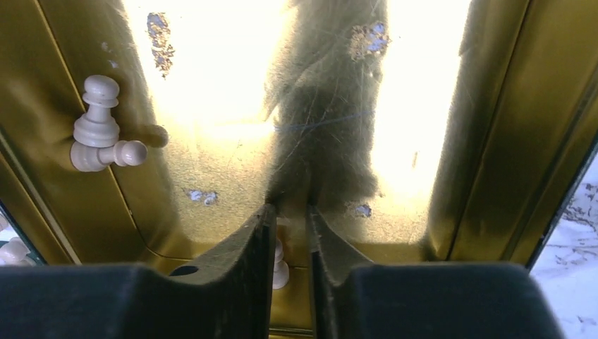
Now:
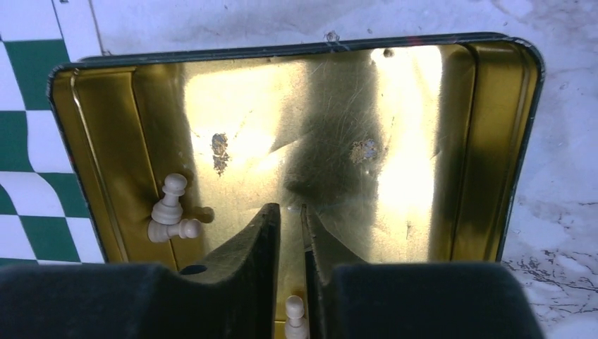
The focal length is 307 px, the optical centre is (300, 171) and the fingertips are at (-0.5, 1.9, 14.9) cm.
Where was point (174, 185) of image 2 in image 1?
[99, 91]
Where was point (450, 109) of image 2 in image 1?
out of view
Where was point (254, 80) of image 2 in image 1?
out of view
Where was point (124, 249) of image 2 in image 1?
[30, 183]
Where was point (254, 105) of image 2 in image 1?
out of view
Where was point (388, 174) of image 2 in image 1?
[398, 77]
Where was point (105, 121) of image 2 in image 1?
out of view
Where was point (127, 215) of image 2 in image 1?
[38, 133]
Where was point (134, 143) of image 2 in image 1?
[30, 24]
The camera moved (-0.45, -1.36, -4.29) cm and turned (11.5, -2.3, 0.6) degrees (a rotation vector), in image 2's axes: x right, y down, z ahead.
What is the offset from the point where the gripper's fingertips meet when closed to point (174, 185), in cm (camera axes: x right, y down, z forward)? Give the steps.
Match in image 1: (99, 91)
Lens distortion: small
With the camera's turn undone = (99, 91) rotated by (-11.5, 2.3, -0.6) degrees = (121, 157)
Parallax in x = 121 - 174 = -53 px
Pixels from centre = 121 - 300 = -179 px
Depth = (focal length × move right - pixels from centre × move ahead) / parallax = (307 × (-0.45) - (-179) × (-4.29)) / (-53) = (-138.15 - 767.91) / (-53) = -906.06 / (-53) = 17.1 cm
Right of the camera = (x - centre x) × depth / focal length = (174 - 300) × 17.1 / 307 = -7.0 cm
Down from the camera = (y - centre y) × depth / focal length = (185 - 171) × 17.1 / 307 = 0.8 cm
From the fingertips = (right, down, depth) - fingertips = (-7.0, 0.8, 17.1) - (-0.5, 1.9, 14.9) = (-6.5, -1.1, 2.2) cm
Would closing now pinch that exact spot? no
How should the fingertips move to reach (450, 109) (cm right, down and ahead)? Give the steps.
Match in image 1: out of view, so can't triangulate
Depth ≈ 14.3 cm
Right of the camera = (x - centre x) × depth / focal length = (450 - 300) × 14.3 / 307 = 7.0 cm
Down from the camera = (y - centre y) × depth / focal length = (109 - 171) × 14.3 / 307 = -2.9 cm
From the fingertips = (right, down, depth) - fingertips = (7.0, -2.9, 14.3) - (-0.5, 1.9, 14.9) = (7.5, -4.8, -0.6) cm
Would closing now pinch that exact spot? no
